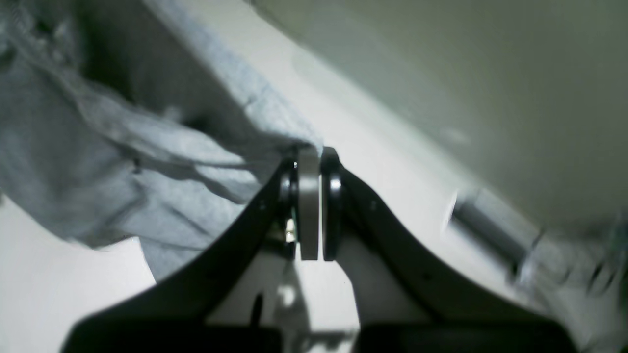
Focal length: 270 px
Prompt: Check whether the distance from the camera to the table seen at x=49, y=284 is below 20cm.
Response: No

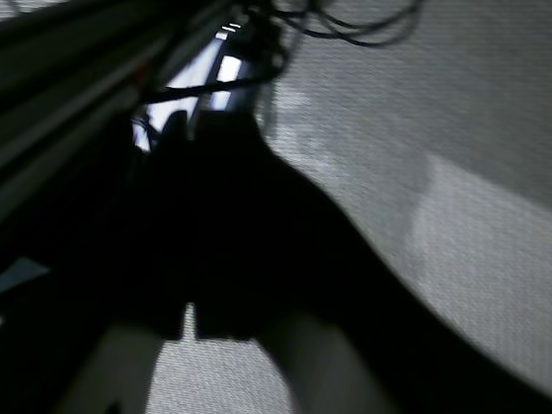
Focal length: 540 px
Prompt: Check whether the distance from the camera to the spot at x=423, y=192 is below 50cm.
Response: No

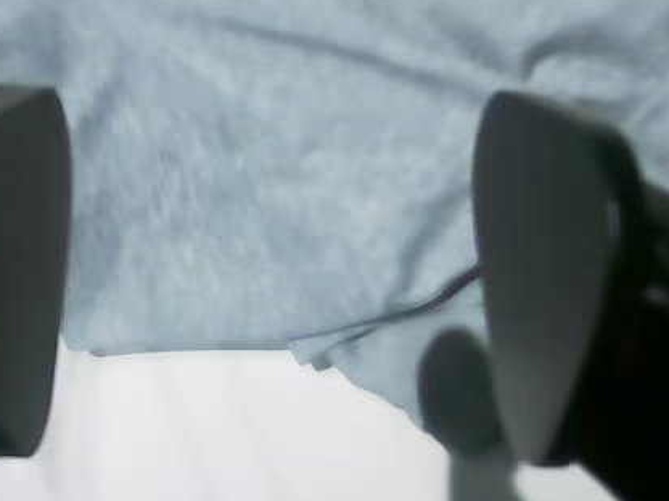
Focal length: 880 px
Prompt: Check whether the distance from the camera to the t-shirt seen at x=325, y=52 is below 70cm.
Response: Yes

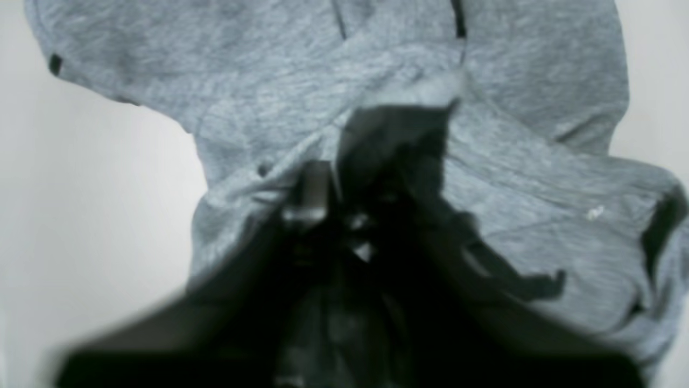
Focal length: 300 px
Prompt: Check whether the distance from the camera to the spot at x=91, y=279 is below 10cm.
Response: No

